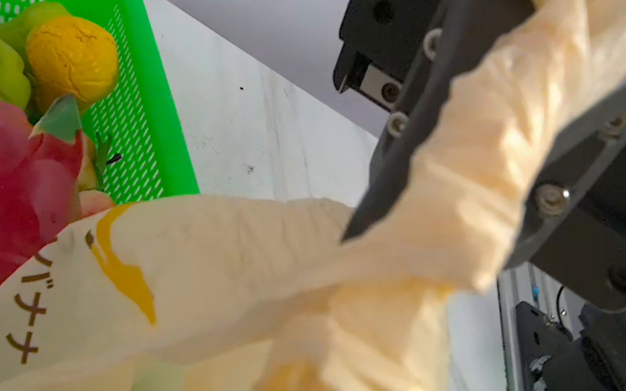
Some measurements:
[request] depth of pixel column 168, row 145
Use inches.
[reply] Somewhere near 12.9 inches.
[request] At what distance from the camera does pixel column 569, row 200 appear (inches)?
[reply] About 4.6 inches.
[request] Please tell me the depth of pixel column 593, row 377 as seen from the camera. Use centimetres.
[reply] The camera is 46.5 centimetres from pixel column 593, row 377.
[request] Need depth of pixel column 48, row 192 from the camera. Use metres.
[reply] Depth: 0.226 metres.
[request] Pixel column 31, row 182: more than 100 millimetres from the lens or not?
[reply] yes
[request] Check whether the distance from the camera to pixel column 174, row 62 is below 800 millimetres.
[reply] yes
